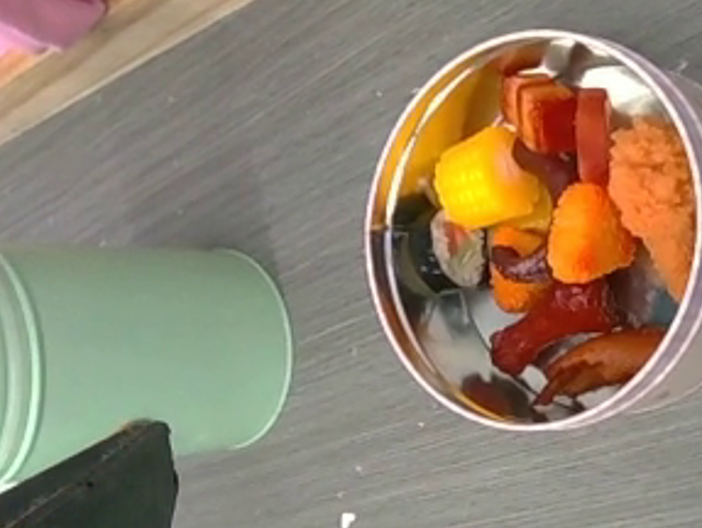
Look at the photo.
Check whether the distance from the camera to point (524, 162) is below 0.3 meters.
no
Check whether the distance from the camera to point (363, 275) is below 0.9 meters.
yes
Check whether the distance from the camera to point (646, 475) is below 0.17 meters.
no
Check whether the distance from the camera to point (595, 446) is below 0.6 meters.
yes
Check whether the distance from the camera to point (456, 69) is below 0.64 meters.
yes
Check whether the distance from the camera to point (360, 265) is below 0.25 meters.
no
